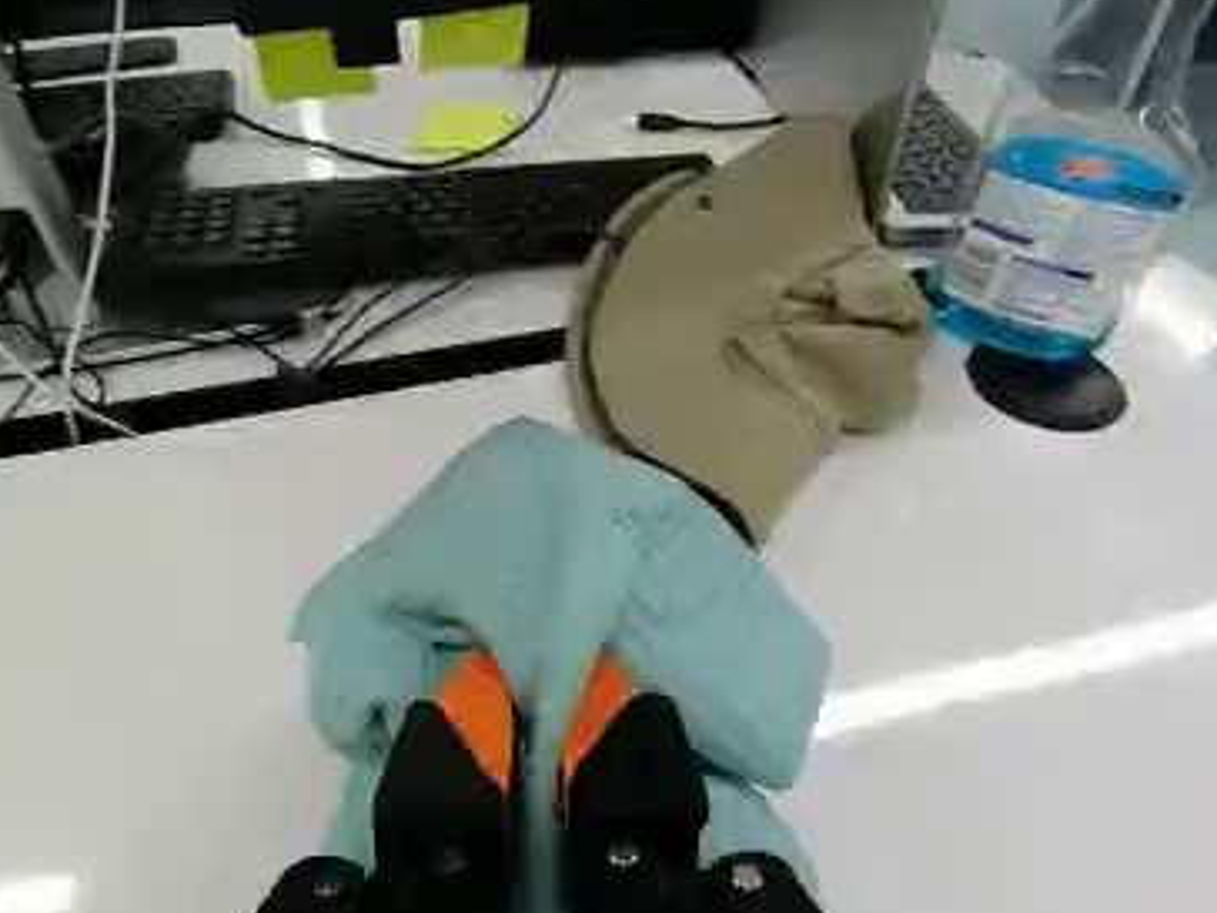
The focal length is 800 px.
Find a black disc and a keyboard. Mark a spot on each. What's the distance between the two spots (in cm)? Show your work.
Black disc: at (1044, 392), depth ≈ 47.1 cm
Keyboard: at (242, 255), depth ≈ 49.9 cm
Gap in the image plane ≈ 49.5 cm
Depth gap = 49.9 - 47.1 = 2.8 cm
Distance = √(gap in the image plane² + depth gap²) = √(49.5² + 2.8²) = 49.6 cm
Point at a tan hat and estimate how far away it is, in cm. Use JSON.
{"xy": [747, 326], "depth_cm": 46.1}
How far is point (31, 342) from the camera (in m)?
0.486
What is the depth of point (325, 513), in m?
0.417
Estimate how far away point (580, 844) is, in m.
0.130
